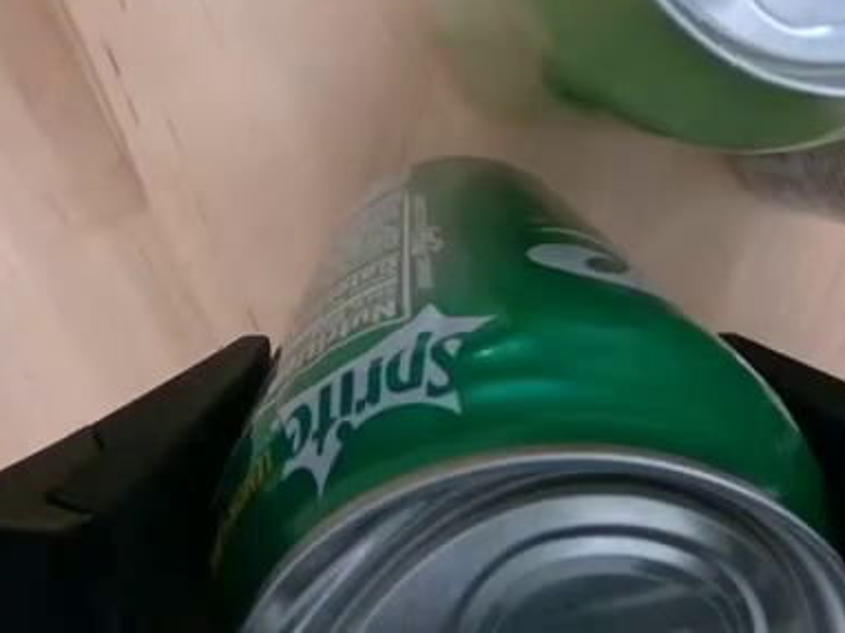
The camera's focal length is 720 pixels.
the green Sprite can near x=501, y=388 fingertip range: 5cm
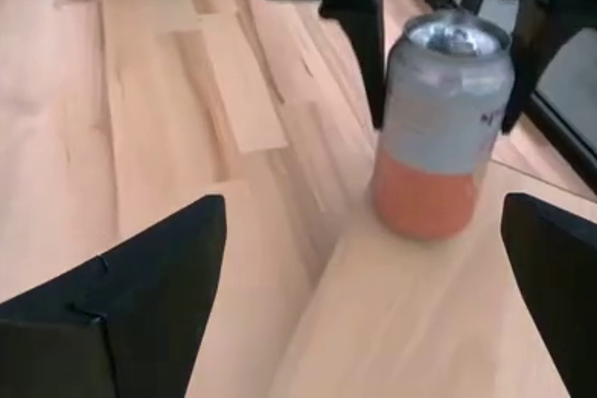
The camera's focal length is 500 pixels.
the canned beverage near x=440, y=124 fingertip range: 15cm
